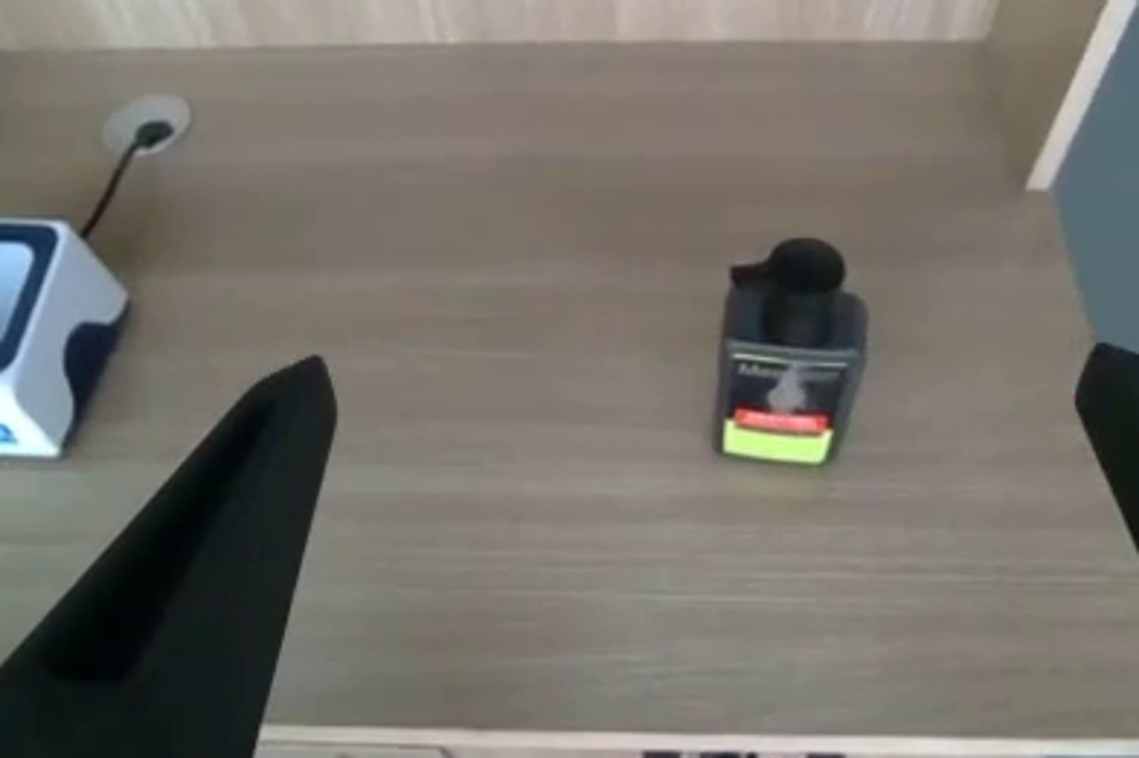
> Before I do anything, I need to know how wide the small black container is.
Approximately 5.9 cm.
